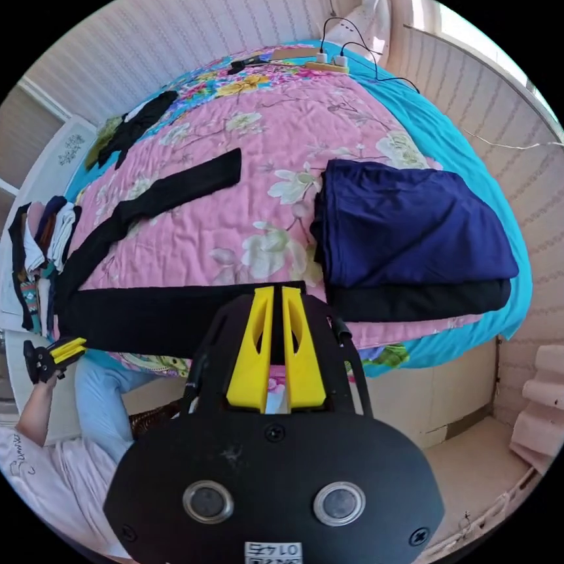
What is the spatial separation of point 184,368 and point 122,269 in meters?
0.32

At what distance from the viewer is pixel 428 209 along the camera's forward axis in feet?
0.71

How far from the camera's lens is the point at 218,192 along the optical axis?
36.6 cm

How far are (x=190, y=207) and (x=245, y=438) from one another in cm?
44.0

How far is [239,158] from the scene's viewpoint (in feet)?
1.21

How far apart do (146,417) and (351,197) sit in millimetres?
902

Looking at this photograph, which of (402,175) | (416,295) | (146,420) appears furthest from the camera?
(146,420)

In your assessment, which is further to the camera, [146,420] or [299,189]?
[146,420]

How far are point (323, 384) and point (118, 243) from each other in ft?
2.10

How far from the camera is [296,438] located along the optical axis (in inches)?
1.61

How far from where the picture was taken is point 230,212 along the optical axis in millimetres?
347

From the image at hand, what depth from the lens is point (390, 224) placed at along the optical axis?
0.23 m

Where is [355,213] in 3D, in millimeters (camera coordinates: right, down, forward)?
(109, -102, 250)

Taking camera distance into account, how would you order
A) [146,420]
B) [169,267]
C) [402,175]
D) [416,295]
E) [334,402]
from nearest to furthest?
[334,402] → [416,295] → [402,175] → [169,267] → [146,420]

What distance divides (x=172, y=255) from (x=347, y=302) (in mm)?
354

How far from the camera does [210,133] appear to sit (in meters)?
0.43

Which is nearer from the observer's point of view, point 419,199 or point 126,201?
point 419,199

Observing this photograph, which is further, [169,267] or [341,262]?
[169,267]

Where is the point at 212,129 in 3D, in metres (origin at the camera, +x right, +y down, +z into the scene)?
(-0.211, -0.478, 0.434)

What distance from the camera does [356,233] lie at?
25.1cm

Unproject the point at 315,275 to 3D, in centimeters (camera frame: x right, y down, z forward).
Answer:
(5.3, -1.1, 28.6)

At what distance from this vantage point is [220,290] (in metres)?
0.31

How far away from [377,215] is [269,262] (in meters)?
0.19
